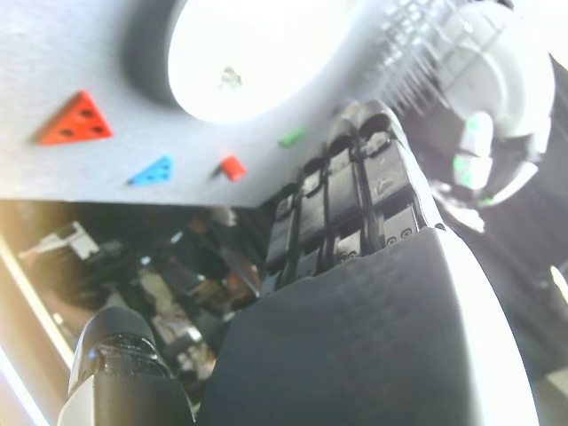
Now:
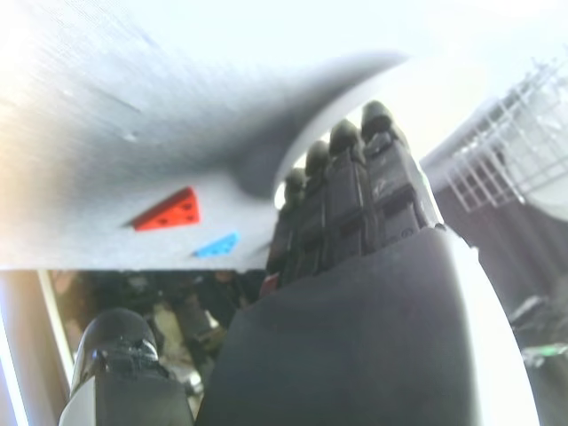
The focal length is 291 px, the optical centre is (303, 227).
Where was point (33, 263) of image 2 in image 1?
out of view
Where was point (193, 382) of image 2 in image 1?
[192, 335]
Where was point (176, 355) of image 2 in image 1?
[169, 312]
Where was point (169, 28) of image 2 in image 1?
out of view
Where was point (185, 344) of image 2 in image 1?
[176, 301]
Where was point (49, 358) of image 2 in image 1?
[21, 310]
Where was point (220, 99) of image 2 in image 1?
out of view
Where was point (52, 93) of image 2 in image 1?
out of view
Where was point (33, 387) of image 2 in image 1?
[10, 335]
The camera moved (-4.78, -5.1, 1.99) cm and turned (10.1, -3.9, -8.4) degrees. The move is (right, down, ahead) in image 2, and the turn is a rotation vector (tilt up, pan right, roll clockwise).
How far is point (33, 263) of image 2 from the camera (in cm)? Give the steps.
Same point in image 1: out of view, so can't triangulate
Depth by eye ≈ 19.7 cm
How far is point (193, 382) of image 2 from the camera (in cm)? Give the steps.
Same point in image 1: (192, 335)
Lens distortion: small
With the camera's turn undone = (192, 335) rotated by (-10.1, 3.9, 8.4) degrees = (187, 376)
Parallax in x = 187 − 193 = -6 px, too small to triangulate
Depth by eye ≈ 219.0 cm
